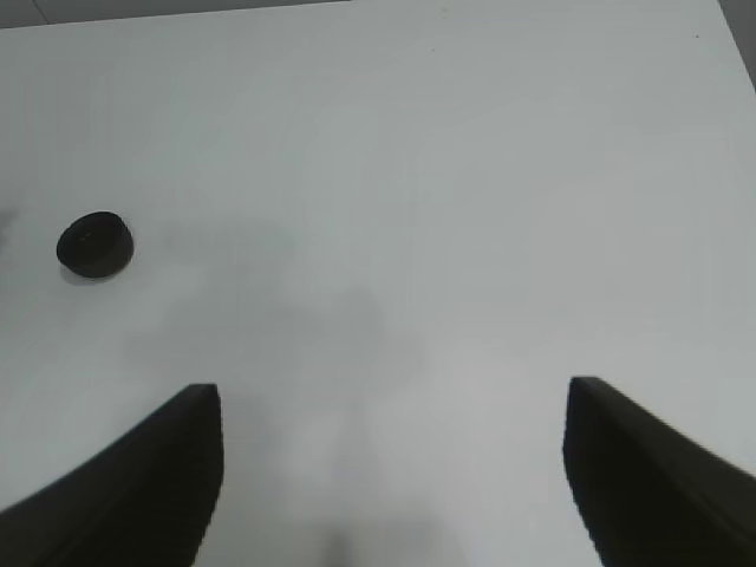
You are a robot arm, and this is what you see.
open gripper how much for the teacup, in inches? Tell me briefly.
About 1.9 inches across.
the depth at the teacup, in inches? Tell me briefly.
16.6 inches, roughly.
